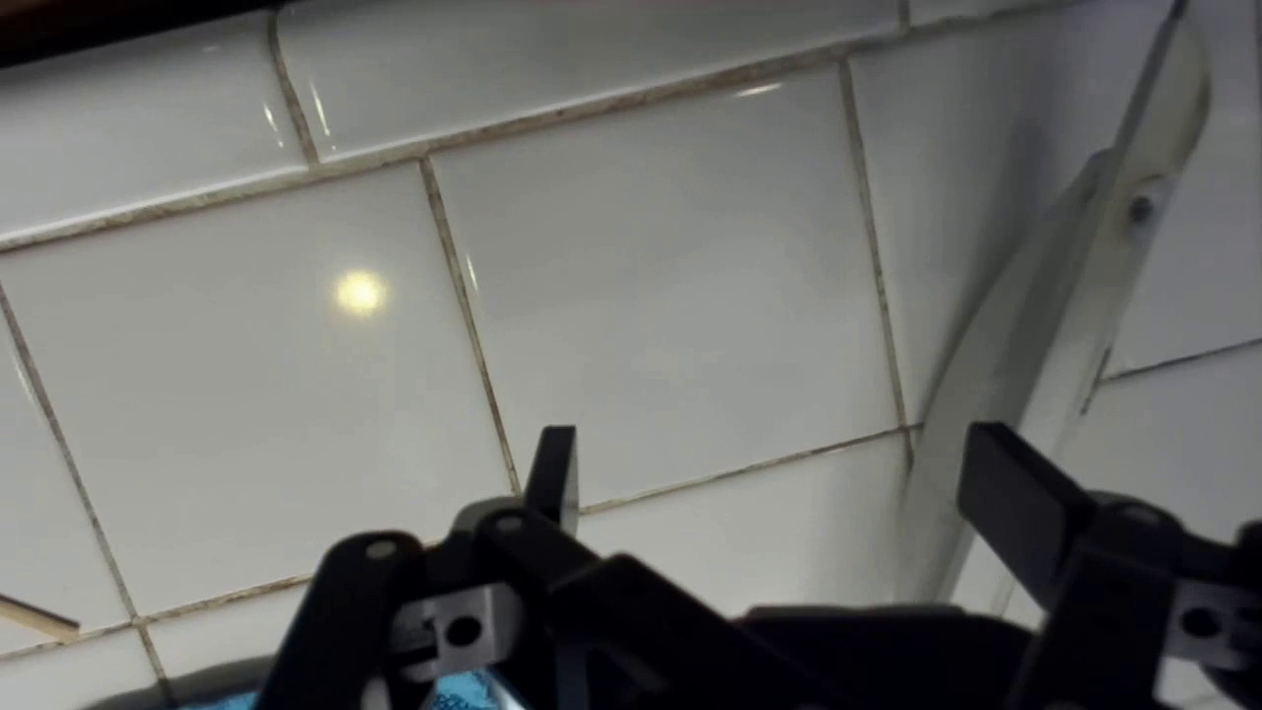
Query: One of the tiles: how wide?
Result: 0.109 meters
